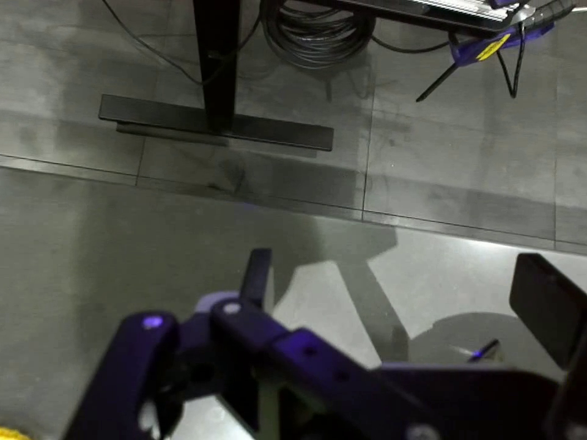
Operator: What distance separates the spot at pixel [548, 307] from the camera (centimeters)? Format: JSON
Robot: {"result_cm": 13.5}
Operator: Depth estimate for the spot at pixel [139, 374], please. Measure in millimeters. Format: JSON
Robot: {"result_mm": 90}
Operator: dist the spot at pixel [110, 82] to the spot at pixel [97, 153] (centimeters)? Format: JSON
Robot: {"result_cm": 19.4}
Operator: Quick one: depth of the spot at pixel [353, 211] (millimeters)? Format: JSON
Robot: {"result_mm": 1233}
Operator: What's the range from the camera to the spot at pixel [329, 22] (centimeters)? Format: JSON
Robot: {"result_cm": 57.7}
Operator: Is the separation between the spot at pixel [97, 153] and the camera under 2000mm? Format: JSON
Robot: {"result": true}
